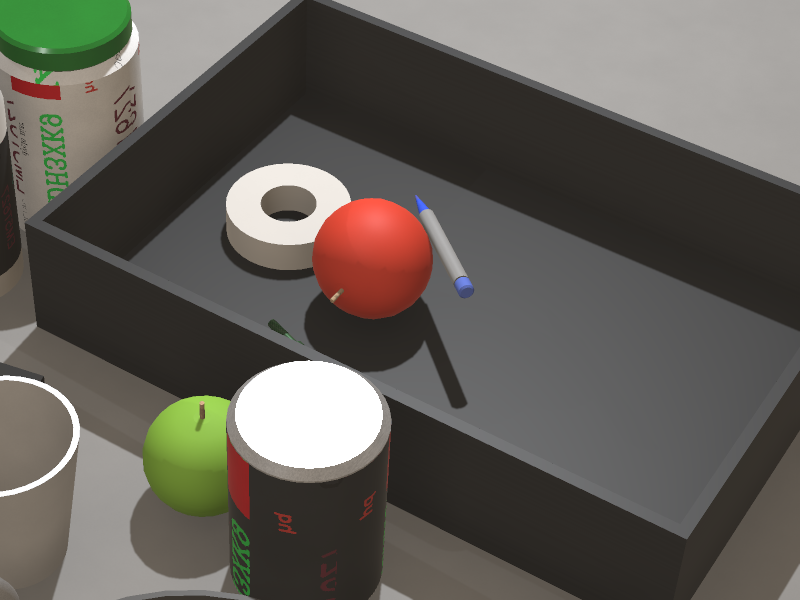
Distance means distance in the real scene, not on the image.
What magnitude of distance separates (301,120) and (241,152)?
4.8cm

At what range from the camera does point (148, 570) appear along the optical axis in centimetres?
93.3

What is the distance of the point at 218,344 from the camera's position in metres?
0.970

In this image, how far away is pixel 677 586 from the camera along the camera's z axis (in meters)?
0.890

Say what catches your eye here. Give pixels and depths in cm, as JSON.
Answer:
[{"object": "pen", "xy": [444, 250], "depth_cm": 102.5}]

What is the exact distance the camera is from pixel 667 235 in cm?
111.4

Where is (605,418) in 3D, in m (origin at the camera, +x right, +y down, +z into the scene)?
(0.108, 0.062, 1.016)

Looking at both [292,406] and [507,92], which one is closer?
[292,406]

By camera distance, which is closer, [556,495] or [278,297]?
[556,495]

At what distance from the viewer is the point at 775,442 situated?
0.968m

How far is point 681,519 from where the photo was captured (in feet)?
3.174

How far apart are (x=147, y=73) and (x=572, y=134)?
0.286m

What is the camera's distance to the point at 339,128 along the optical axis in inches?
46.61

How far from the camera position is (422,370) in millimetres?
1036

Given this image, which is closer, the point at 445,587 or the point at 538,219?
the point at 445,587

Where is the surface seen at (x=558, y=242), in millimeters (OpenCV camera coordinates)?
(92, -33, 1116)

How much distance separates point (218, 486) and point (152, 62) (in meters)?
0.394

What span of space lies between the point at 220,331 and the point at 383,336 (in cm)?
12.1
